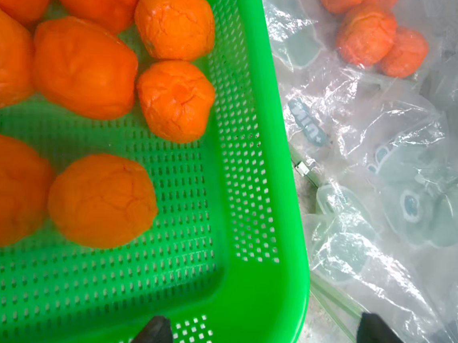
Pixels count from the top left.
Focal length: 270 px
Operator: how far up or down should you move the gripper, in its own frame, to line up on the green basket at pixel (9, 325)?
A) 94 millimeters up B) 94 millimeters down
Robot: B) 94 millimeters down
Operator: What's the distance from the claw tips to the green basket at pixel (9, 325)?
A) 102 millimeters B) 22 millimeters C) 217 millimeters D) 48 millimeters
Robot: C) 217 millimeters
